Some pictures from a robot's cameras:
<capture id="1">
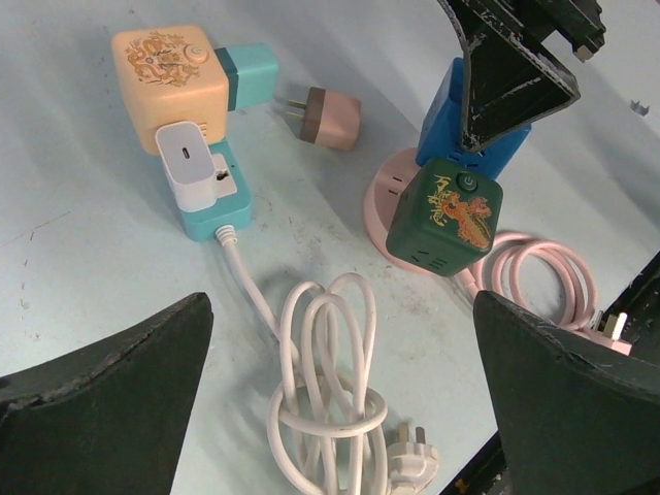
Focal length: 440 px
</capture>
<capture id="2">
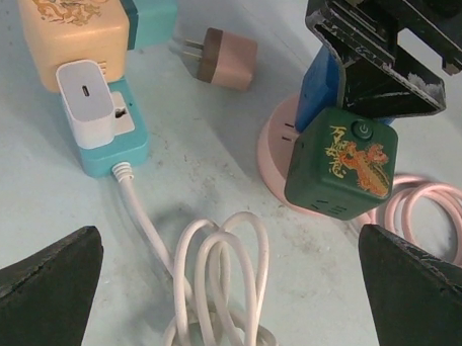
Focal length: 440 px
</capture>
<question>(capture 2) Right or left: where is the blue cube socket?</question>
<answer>left</answer>
